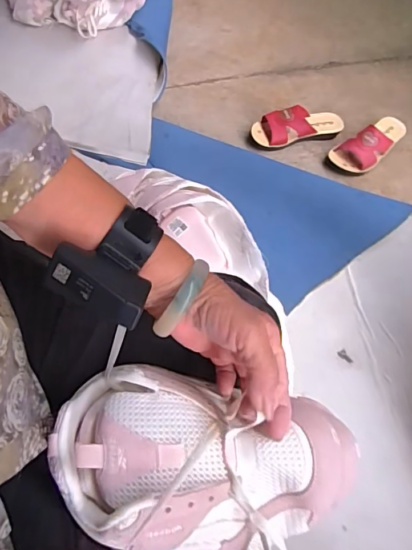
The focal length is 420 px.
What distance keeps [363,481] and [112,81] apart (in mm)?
954

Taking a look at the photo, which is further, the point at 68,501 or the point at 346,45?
the point at 346,45

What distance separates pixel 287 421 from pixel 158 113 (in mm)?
850

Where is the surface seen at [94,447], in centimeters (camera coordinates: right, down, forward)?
(-9.2, 12.4, 34.8)

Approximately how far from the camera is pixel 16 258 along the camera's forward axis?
396 millimetres

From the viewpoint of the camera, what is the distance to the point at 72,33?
1.014 metres

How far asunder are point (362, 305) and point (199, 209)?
1.439 ft

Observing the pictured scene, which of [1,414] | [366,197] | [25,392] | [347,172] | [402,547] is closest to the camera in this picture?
[1,414]

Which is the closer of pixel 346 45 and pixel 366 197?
pixel 366 197

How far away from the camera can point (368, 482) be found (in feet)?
2.643

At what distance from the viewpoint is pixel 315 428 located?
1.258 feet

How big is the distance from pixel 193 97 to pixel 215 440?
2.941ft

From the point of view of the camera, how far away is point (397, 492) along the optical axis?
0.805 metres

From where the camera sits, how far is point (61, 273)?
10.66 inches

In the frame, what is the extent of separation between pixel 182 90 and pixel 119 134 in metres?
0.242

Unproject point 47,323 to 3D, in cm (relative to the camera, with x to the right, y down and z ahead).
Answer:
(-15.1, 4.0, 38.4)

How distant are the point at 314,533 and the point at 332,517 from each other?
3.6 cm

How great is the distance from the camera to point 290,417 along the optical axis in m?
0.377

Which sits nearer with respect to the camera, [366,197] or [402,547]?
[402,547]

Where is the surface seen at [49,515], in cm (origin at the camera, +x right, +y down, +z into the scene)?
(-13.2, 18.3, 36.8)

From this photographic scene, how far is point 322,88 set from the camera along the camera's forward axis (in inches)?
43.36

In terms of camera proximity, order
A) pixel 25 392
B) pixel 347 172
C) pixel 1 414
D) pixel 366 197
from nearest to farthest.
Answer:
pixel 1 414, pixel 25 392, pixel 366 197, pixel 347 172

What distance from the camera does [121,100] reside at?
96.4 centimetres
